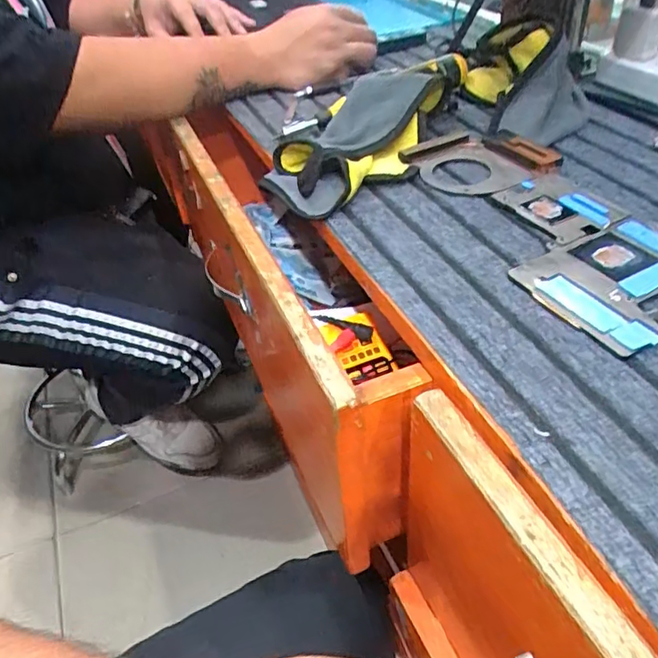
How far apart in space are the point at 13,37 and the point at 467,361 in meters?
0.549

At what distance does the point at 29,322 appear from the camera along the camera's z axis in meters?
0.739

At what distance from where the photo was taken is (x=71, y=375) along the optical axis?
49.96 inches

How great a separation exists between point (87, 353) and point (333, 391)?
1.812 ft

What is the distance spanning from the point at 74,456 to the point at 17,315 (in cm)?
56.3

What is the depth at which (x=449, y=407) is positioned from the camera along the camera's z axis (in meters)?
0.300

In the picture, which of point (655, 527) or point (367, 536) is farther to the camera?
point (367, 536)

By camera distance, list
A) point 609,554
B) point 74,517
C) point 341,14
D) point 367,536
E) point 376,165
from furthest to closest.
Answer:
point 74,517
point 341,14
point 376,165
point 367,536
point 609,554

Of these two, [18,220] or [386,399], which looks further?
[18,220]

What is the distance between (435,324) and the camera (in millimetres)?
343

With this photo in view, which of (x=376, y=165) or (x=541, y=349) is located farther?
(x=376, y=165)

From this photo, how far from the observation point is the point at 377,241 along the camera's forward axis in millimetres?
423

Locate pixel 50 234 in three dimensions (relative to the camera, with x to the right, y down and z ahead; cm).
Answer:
(-36.5, -12.4, 73.1)

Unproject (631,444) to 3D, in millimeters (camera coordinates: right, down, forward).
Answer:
(147, 56, 269)

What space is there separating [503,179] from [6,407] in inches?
50.32

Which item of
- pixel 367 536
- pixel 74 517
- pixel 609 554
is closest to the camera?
pixel 609 554

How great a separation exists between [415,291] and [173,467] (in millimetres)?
942

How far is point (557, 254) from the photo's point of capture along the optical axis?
0.383 metres

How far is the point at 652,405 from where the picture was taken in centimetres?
28.6

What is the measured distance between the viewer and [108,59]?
671mm

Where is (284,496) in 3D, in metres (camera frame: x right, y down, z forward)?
(-0.092, 0.345, 1.142)

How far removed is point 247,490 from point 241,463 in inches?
2.38

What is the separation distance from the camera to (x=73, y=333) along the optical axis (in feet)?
2.401
